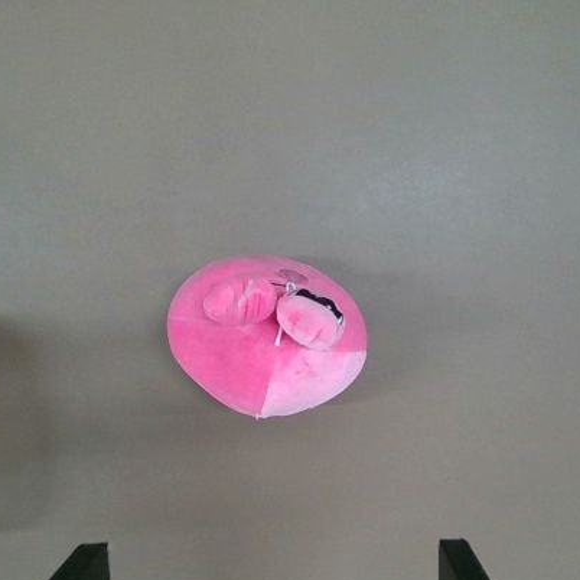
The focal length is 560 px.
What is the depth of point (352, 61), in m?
0.553
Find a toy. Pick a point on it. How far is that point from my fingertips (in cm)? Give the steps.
Where the fingertips would meet: at (275, 551), depth ≈ 16.4 cm
Toy: at (267, 339), depth ≈ 45.6 cm
Ahead = object depth − fingertip depth = 45.6 − 16.4 = 29.2 cm
Right of the fingertips ≈ -2.6 cm
Down from the fingertips ≈ -6.7 cm
Total distance = √(ahead² + right² + down²) = √(29.2² + (-2.6)² + (-6.7)²) = 30.1 cm
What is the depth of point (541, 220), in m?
0.575
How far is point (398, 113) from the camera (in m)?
0.560
